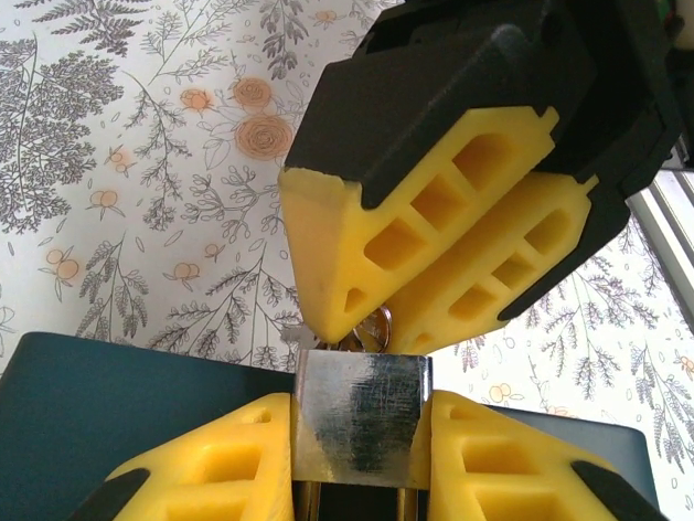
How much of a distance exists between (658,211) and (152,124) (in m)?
0.361

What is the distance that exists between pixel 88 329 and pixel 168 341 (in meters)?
0.041

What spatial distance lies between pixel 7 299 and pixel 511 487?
0.260m

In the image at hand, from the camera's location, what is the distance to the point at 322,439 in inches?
3.22

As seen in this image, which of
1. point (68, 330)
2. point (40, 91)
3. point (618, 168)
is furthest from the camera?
point (40, 91)

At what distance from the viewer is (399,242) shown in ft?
0.284

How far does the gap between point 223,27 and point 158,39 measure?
0.049m

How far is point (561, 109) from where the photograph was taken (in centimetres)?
7.9

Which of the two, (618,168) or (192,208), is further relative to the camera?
(192,208)

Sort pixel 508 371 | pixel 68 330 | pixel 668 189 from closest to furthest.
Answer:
pixel 68 330
pixel 508 371
pixel 668 189

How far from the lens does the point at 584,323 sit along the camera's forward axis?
0.864 ft

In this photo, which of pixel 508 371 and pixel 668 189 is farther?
pixel 668 189

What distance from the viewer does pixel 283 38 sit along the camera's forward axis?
33.5 centimetres

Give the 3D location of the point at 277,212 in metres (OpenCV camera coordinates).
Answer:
(-0.043, -0.030, 0.267)

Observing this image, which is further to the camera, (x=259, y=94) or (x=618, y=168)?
(x=259, y=94)

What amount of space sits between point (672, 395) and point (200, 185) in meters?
0.312

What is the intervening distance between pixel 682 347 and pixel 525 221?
0.824 feet

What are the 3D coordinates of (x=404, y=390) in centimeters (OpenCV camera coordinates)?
(1.1, 2.6, 8.5)

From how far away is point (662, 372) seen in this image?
25.6 cm

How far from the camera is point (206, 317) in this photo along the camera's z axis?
23.4cm

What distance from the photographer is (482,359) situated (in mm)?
245

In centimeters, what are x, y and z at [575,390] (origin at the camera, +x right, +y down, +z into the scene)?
(13.1, 7.5, 24.4)

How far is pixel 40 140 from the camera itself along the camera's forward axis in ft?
0.875
